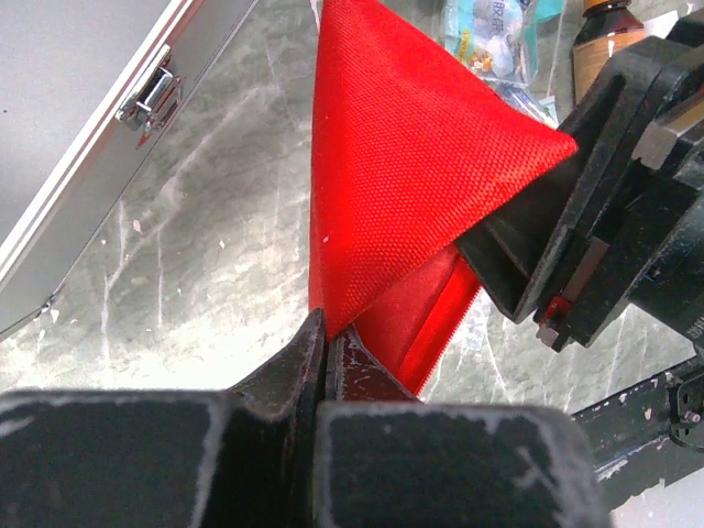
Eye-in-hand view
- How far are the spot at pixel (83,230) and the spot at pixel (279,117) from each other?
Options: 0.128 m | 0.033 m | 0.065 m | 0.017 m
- 0.128 m
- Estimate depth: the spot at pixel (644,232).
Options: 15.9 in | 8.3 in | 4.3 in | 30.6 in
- 4.3 in
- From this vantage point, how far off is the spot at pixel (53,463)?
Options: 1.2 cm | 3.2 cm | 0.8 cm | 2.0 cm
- 3.2 cm
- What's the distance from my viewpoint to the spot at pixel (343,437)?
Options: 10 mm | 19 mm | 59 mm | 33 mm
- 33 mm
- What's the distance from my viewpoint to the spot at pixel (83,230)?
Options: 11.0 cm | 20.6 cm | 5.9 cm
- 20.6 cm
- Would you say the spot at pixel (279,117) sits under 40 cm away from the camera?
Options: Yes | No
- Yes
